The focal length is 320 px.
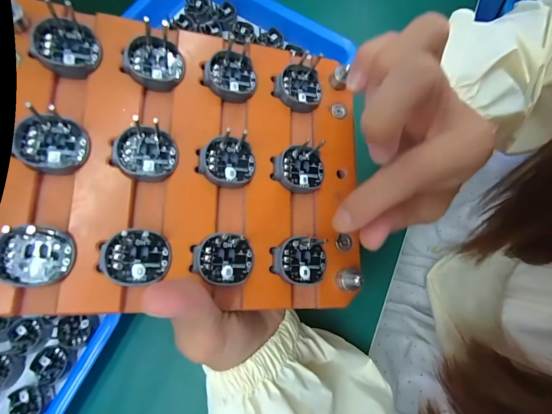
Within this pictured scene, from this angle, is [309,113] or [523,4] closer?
[309,113]

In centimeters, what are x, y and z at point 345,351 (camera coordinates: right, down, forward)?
(4.8, 9.9, 21.9)

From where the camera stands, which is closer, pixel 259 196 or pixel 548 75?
pixel 259 196

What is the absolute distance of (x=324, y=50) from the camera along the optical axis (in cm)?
31.7

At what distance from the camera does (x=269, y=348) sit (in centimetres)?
18.4

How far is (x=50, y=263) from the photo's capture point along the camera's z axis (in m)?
0.137

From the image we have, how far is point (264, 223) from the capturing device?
6.74 inches

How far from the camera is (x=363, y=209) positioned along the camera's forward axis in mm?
147

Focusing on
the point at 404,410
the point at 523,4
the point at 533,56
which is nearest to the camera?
the point at 533,56

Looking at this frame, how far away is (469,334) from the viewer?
13.07 inches

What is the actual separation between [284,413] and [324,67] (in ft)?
0.672

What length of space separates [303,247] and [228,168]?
58 millimetres

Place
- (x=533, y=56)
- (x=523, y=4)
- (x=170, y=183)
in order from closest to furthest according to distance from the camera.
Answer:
(x=170, y=183)
(x=533, y=56)
(x=523, y=4)

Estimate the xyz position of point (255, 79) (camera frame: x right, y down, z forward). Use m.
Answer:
(-0.012, -0.073, 0.184)

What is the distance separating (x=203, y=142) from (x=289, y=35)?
0.216m

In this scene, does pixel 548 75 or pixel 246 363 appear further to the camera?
pixel 548 75

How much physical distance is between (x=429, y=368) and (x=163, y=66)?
0.394m

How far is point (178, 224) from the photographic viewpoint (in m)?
0.158

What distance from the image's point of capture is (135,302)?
0.148 m

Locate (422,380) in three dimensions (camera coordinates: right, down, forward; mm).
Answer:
(161, 191, 351)

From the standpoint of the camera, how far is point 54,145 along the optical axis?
0.148 metres

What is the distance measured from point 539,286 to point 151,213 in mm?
275
